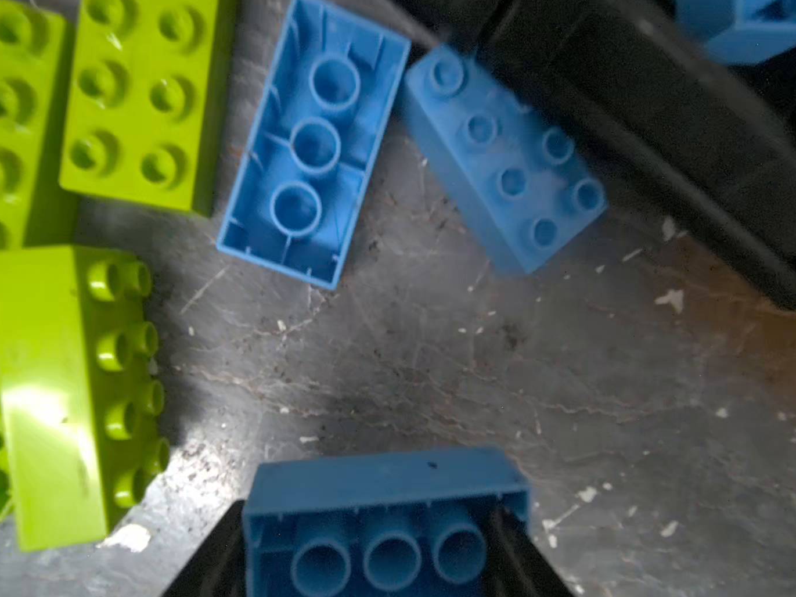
Operator: Scanning the photo bottom row first and moving up, which gets encountered earlier, the green brick at x=74, y=339 or the blue brick at x=337, y=71?
Robot: the green brick
Operator: If the aim is to nudge the blue brick at x=337, y=71 so it ends up nearer the green brick at x=74, y=339, should the gripper contact the blue brick at x=337, y=71 on its left or right side from the camera's perspective?
Robot: right
Operator: If the frame were rotated by two half-turns, where would the green brick at x=74, y=339 sit relative to the blue brick at x=337, y=71, left or right?
Robot: left
